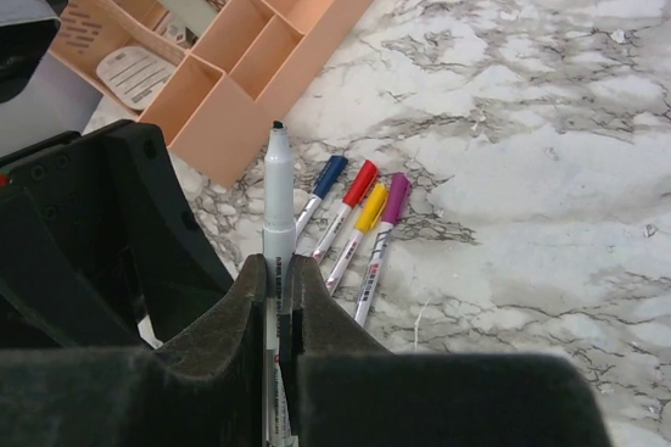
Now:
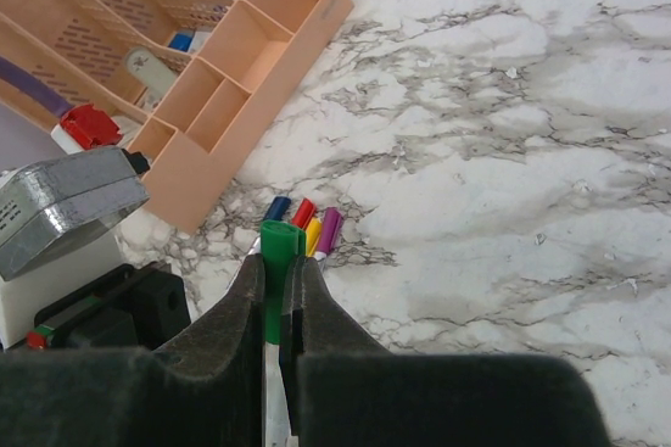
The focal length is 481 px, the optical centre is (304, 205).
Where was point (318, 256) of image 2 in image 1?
[383, 227]
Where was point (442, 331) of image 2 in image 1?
[531, 322]
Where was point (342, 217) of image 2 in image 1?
[411, 185]
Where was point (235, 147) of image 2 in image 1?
[282, 95]
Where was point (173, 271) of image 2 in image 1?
[207, 226]
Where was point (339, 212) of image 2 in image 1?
[407, 179]
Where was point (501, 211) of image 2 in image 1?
[602, 195]
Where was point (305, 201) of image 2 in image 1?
[367, 163]
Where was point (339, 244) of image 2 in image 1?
[407, 214]
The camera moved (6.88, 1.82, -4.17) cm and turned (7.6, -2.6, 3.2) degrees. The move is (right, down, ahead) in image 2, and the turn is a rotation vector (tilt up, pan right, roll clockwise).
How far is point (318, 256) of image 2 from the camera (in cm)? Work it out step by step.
Match in image 1: (383, 227)
Lens distortion: small
Corrected for the turn = (383, 227) rotated by (-7.6, 2.6, -3.2) degrees = (410, 287)
Disparity in x = 410 − 318 = 92 px
Pixels from centre = 410 − 304 = 106 px
Depth = (focal length × move right − pixels from centre × move ahead) / disparity = (481 × 6.88 − 106 × (-4.17)) / 92 = (3309.28 − (-442.02)) / 92 = 3751.3 / 92 = 40.8 cm
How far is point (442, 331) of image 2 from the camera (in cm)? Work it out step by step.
Match in image 1: (531, 322)
Lens distortion: small
Corrected for the turn = (531, 322) rotated by (-7.6, 2.6, -3.2) degrees = (577, 381)
Disparity in x = 577 − 442 = 135 px
Pixels from centre = 577 − 304 = 273 px
Depth = (focal length × move right − pixels from centre × move ahead) / disparity = (481 × 6.88 − 273 × (-4.17)) / 135 = (3309.28 − (-1138.41)) / 135 = 4447.69 / 135 = 32.9 cm
